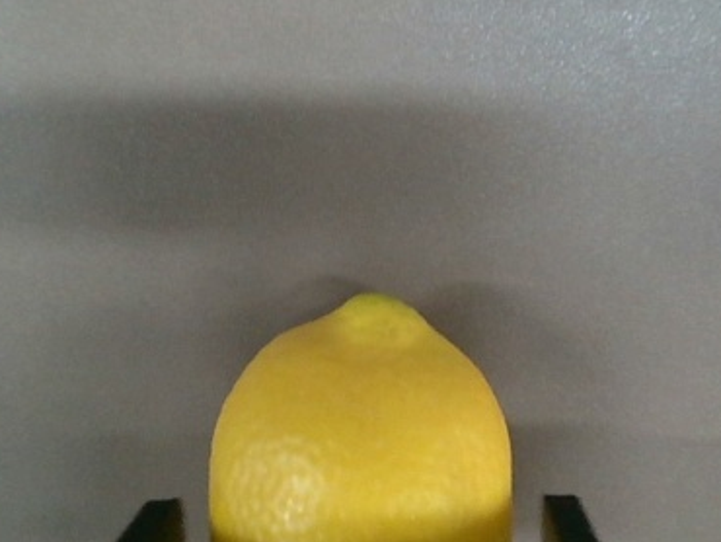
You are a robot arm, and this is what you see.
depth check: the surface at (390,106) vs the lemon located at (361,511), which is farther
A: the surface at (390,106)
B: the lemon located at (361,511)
A: the surface at (390,106)
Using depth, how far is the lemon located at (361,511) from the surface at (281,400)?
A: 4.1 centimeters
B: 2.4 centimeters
B: 2.4 centimeters
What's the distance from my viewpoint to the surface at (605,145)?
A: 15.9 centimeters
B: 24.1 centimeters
A: 15.9 centimeters
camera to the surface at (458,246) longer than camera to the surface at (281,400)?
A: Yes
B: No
A: Yes
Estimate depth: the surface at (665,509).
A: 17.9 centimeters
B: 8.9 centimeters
A: 17.9 centimeters
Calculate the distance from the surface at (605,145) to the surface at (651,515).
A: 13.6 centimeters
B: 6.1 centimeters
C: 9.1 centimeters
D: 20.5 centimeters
C: 9.1 centimeters
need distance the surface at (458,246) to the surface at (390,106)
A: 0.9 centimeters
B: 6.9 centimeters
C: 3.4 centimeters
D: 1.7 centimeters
C: 3.4 centimeters
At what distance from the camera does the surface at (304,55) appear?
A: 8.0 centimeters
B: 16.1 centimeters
B: 16.1 centimeters
